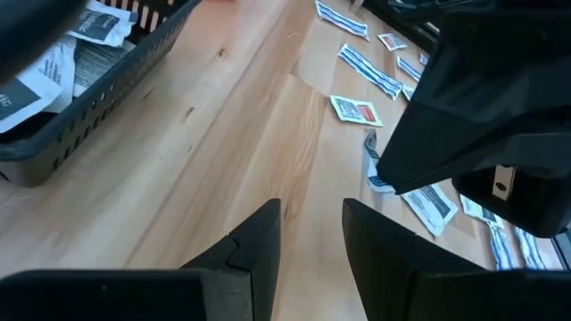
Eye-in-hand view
With respect to the white packet located at (105, 22), the fingertips show up on the right side of the frame.
Compared with the jaws, the black basket located at (40, 143) is further to the left in the image.
the on-screen vertical direction for getting the white packet located at (105, 22) to the black basket located at (40, 143) is down
Pushing the white packet located at (105, 22) to the black basket located at (40, 143) moves it, in depth from the camera, closer
